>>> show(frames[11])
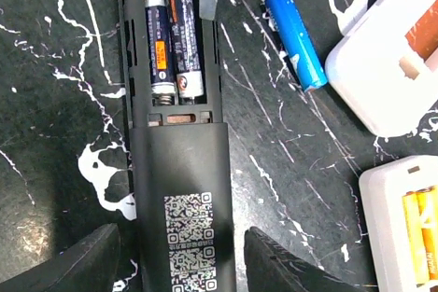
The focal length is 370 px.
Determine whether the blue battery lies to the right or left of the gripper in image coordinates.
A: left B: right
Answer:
B: right
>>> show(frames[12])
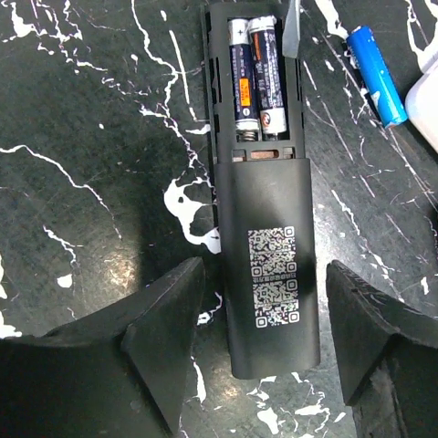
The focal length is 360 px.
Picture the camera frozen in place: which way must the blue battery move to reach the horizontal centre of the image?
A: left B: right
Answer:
A: left
